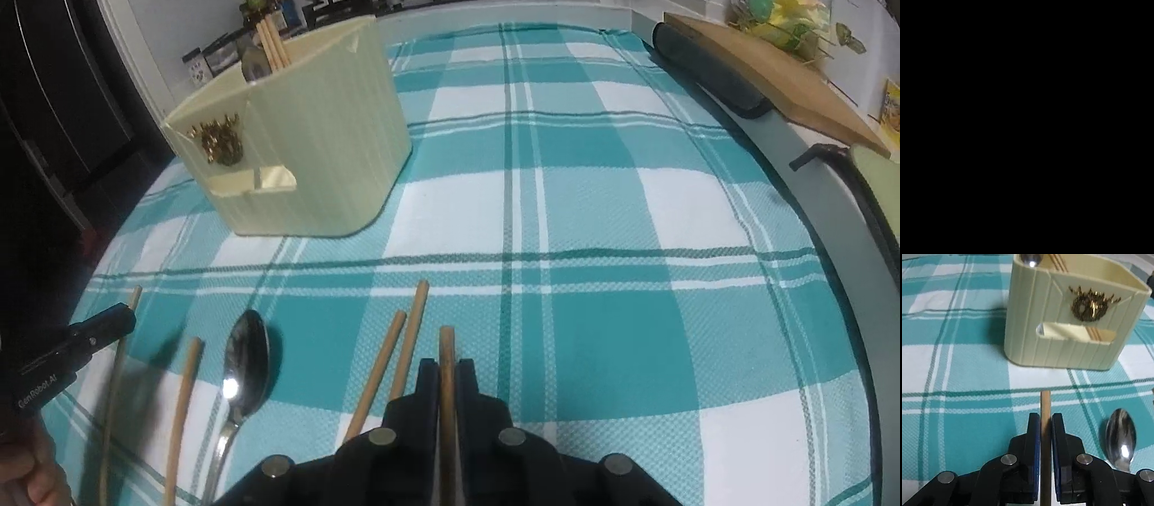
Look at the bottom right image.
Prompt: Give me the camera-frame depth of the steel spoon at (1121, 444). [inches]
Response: 7.1

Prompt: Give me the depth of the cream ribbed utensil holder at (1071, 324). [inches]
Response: 8.3

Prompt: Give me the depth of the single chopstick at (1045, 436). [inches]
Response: 4.6

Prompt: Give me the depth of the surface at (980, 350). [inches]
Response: 10.4

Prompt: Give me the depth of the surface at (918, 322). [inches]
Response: 11.2

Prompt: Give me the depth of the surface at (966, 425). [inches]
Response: 7.6

